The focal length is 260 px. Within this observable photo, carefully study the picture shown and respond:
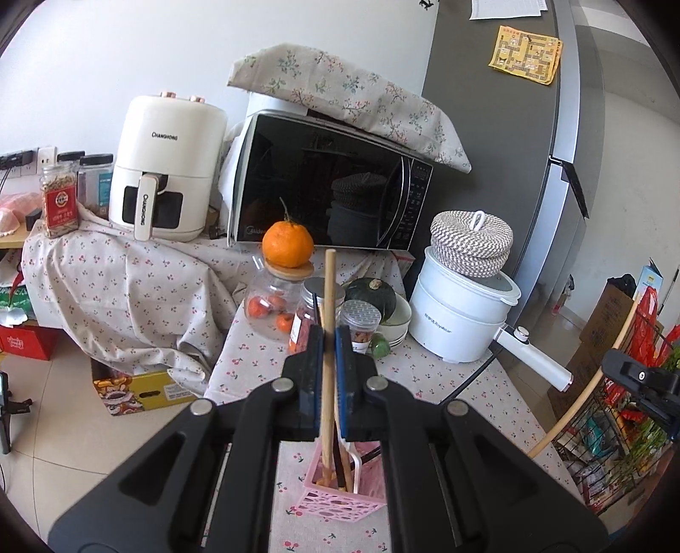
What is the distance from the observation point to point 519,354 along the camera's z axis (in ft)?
1.297

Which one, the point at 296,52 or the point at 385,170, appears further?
the point at 385,170

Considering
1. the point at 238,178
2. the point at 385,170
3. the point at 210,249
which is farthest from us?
the point at 385,170

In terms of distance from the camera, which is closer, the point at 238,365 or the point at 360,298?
the point at 238,365

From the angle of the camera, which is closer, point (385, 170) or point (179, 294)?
point (179, 294)

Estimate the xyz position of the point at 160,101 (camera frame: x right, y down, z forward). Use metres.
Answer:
(-0.306, -0.303, 0.331)

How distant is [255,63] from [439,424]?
441mm

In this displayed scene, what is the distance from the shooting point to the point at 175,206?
43.3 centimetres

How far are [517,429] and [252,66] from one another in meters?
0.746

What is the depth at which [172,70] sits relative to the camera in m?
0.463

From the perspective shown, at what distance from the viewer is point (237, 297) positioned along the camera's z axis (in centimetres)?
54.4

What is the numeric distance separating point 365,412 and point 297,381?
26 mm

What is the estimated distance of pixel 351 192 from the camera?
0.535 metres

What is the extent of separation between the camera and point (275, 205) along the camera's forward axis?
18.58 inches

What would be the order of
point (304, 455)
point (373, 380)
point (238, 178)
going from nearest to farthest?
point (373, 380), point (304, 455), point (238, 178)

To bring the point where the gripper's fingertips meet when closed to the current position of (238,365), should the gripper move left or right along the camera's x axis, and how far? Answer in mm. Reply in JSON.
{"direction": "left", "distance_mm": 135}

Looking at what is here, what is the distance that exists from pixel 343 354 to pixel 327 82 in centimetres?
45.6

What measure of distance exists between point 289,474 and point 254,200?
428mm

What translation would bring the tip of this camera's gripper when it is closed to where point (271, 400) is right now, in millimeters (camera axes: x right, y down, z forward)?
(-17, 5, -60)

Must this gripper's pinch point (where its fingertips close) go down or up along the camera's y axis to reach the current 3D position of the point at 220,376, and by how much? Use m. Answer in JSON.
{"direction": "down", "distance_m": 0.120}

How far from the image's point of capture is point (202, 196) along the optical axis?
1.574 ft

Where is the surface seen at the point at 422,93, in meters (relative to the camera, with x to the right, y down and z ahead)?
(0.360, -0.668, 0.798)

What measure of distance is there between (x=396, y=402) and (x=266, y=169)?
0.438m

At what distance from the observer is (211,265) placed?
487mm

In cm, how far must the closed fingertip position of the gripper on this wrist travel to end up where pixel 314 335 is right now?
2.1

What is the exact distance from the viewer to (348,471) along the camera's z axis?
191mm

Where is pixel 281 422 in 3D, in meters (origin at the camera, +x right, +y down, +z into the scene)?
(-0.014, 0.046, 0.067)
